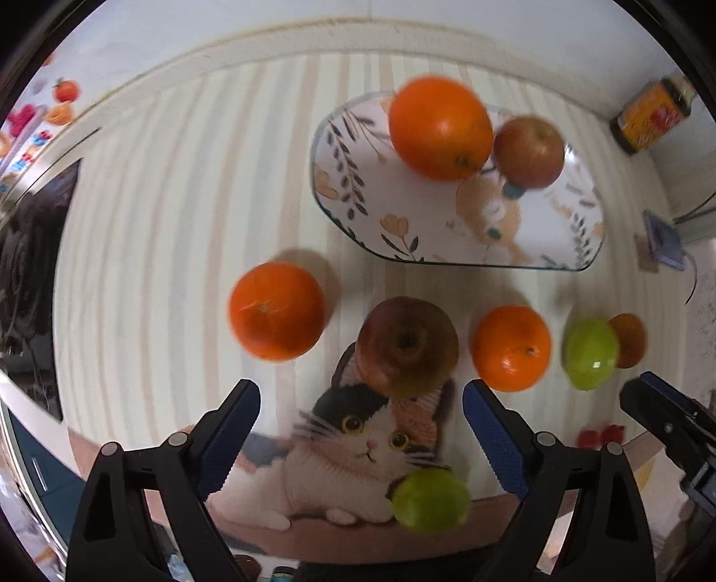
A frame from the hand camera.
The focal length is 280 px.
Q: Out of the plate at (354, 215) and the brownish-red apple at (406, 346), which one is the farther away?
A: The plate
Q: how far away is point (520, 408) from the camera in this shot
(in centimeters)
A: Around 19.4 centimeters
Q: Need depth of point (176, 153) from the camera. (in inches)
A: Around 8.2 inches
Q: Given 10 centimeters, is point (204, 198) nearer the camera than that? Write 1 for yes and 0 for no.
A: 0
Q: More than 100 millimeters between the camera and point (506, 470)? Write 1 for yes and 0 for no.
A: 0
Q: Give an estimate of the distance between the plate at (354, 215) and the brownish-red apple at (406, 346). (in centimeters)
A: Around 10.0 centimeters
